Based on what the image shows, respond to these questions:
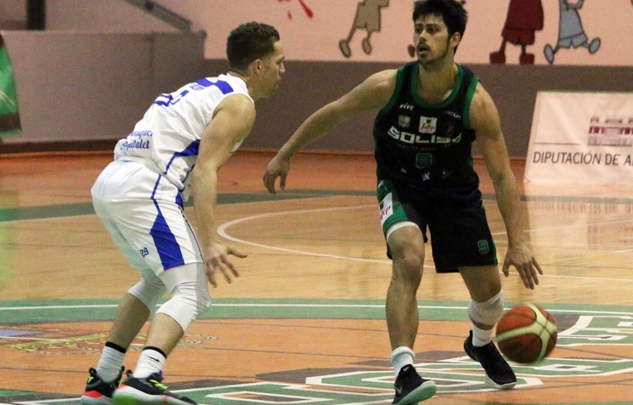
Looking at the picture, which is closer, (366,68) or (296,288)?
(296,288)

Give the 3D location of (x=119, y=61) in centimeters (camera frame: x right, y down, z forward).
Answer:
(-329, -234, 4487)

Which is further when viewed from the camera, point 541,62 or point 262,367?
point 541,62

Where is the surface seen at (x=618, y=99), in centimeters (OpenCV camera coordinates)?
(393, -135, 3498)

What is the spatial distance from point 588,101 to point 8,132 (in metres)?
10.4

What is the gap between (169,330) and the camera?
1122 centimetres

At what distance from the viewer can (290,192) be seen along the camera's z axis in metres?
33.2

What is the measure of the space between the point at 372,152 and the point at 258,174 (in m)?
6.62

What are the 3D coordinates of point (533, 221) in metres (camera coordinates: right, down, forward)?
(2.17, 0.19, 26.89)

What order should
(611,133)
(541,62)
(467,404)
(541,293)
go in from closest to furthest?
(467,404) < (541,293) < (611,133) < (541,62)

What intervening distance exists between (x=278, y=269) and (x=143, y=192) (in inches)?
357

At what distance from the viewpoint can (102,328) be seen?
15760 mm

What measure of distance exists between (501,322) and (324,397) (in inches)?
40.0

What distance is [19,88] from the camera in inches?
1664

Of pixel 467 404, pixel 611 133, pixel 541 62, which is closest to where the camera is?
pixel 467 404

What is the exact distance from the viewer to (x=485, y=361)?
1275 centimetres

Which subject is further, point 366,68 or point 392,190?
point 366,68

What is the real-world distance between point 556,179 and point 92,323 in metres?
19.9

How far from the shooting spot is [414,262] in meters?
12.2

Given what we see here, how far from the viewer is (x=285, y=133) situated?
45553mm

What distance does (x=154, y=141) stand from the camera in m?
11.9

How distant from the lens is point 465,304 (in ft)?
57.6

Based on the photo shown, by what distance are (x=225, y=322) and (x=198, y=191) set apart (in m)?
5.15
